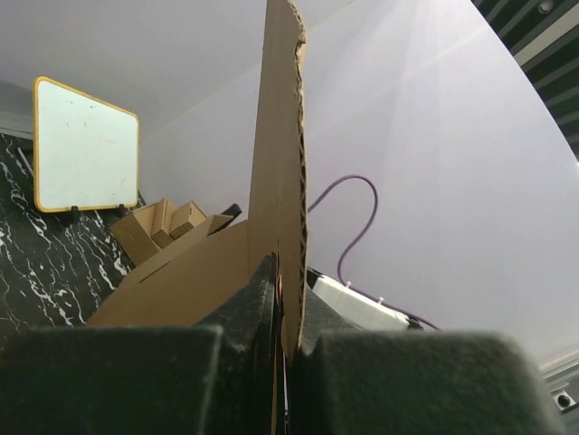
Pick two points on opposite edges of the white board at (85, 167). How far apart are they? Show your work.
Real span: about 20.7 cm
Edge pixels: (85, 94), (85, 208)
Span in the image = 208 - 94 = 114 px
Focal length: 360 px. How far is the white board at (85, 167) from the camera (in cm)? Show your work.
Distance from the camera = focal length * real span / span in the image = 360 * 20.7 / 114 = 65.4 cm
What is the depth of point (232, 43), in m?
0.82
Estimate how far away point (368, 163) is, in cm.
88.2
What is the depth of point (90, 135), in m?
0.66
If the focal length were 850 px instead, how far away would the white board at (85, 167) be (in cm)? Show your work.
Distance from the camera = focal length * real span / span in the image = 850 * 20.7 / 114 = 154.3 cm
